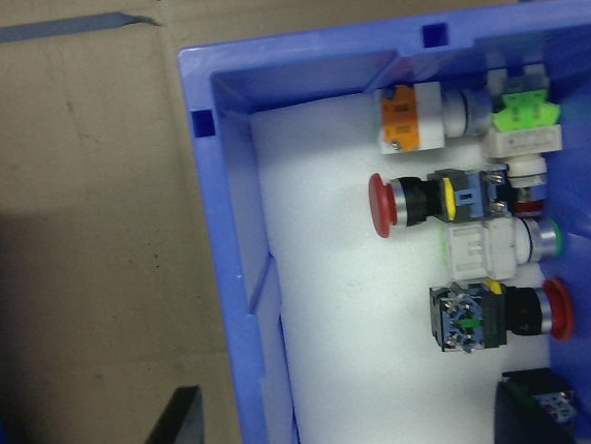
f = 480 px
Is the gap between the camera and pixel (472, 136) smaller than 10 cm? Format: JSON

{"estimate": false}

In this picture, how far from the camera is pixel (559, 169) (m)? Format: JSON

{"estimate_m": 0.273}

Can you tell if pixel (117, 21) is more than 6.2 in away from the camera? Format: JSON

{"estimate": true}

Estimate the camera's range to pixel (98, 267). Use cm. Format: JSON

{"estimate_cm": 33.8}

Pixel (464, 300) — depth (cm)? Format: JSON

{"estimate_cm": 28.2}

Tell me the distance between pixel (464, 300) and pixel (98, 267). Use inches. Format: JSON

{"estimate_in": 9.6}

